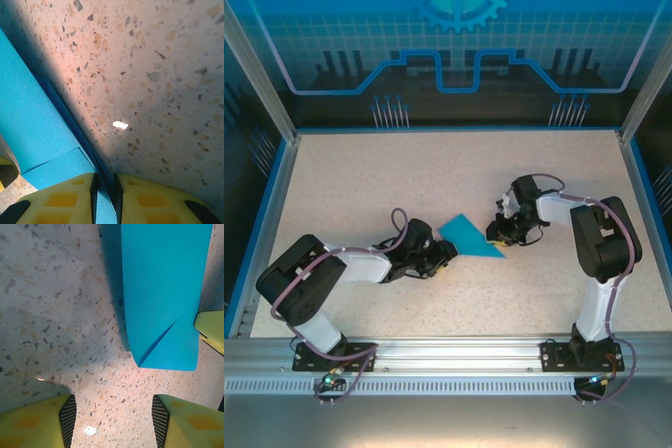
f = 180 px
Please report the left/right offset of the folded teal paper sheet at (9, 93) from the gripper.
left by 6.5 centimeters
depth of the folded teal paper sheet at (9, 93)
12.3 centimeters
